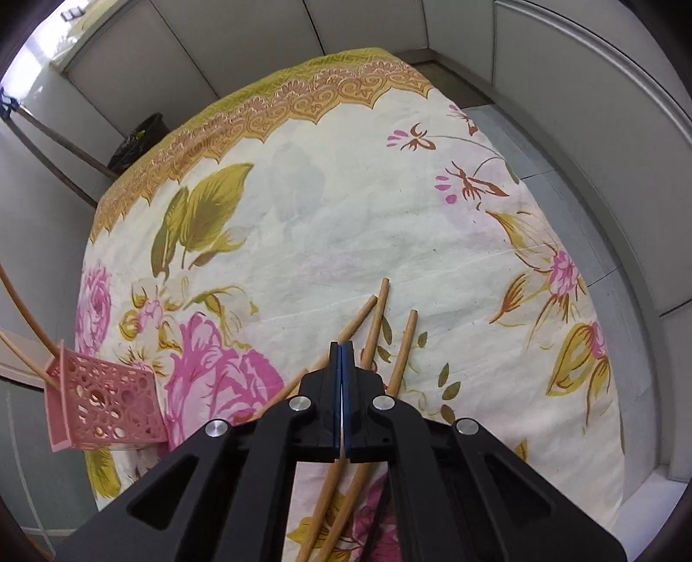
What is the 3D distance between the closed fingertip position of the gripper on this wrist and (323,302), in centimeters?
5.2

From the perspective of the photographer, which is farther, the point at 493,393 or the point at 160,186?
the point at 160,186

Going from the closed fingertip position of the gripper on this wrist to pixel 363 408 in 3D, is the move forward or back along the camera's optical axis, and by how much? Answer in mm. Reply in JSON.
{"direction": "back", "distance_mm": 48}

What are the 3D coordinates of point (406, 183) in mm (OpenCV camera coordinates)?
(49, -78, 186)

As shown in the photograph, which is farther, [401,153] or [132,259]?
[132,259]

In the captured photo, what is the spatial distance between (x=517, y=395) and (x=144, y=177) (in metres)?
0.498

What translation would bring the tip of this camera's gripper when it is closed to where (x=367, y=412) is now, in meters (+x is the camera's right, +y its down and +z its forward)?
(0.008, 0.004, -0.050)

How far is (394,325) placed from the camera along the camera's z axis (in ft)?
0.508

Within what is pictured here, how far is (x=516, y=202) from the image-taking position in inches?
6.26

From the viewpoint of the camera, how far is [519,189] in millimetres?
162

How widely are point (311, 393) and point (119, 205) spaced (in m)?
0.447

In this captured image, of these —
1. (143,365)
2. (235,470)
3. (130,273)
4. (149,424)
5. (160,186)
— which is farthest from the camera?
(160,186)

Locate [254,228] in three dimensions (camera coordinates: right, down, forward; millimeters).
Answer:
(-72, -48, 209)

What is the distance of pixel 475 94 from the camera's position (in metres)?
0.625

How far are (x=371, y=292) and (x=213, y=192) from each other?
0.197 meters

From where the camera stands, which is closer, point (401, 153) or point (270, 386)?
point (270, 386)

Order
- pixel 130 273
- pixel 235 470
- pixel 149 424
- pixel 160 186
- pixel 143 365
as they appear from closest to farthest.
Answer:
1. pixel 235 470
2. pixel 149 424
3. pixel 143 365
4. pixel 130 273
5. pixel 160 186

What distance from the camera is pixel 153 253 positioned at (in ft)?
0.786

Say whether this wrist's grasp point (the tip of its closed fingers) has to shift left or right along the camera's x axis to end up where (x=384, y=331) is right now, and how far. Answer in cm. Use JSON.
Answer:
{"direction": "right", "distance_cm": 2.5}

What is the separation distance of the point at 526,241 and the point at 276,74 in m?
0.396

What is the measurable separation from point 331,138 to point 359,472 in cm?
26.6

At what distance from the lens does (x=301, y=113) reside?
0.253 m

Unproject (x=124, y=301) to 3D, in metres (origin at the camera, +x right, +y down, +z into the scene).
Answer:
(-0.248, 0.018, 0.231)

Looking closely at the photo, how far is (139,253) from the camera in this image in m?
0.248

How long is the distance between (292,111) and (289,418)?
309 millimetres

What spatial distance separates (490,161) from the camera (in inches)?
6.89

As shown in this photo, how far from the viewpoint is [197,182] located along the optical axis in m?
0.259
